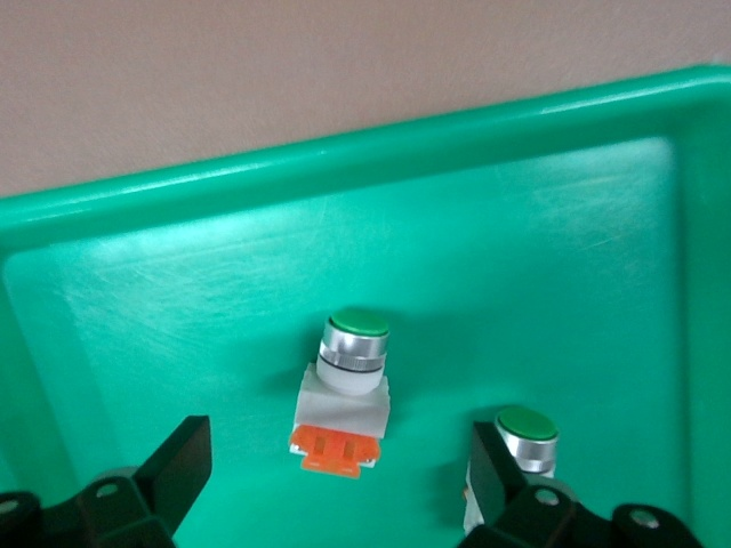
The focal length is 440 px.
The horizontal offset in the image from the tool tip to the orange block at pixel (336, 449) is 0.1 in to the left.
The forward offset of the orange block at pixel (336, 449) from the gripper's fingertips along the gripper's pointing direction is 0.4 in.
